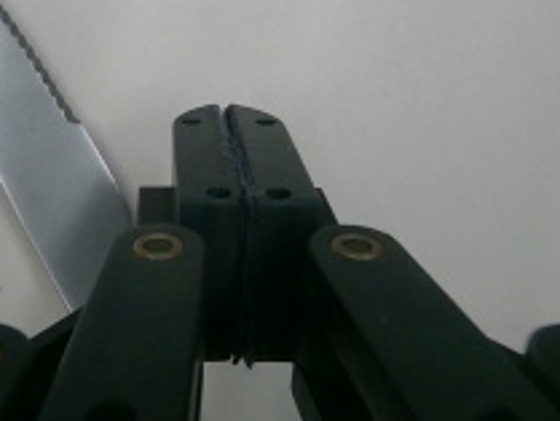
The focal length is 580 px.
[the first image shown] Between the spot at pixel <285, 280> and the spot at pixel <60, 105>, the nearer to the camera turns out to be the spot at pixel <285, 280>.
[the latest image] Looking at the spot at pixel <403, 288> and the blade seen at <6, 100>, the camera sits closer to the spot at pixel <403, 288>.
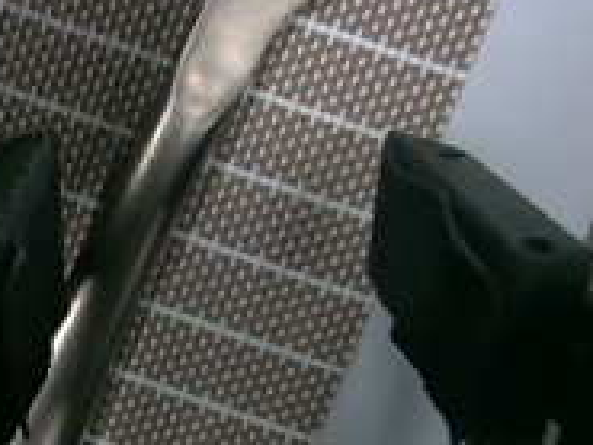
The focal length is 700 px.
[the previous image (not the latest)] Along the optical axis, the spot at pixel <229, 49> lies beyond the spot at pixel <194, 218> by 4.8 centimeters.
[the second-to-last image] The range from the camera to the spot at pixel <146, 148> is 12.2 centimeters.
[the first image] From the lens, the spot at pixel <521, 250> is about 14.8 centimeters away.
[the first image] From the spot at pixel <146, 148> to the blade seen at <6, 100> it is 3.1 centimeters.
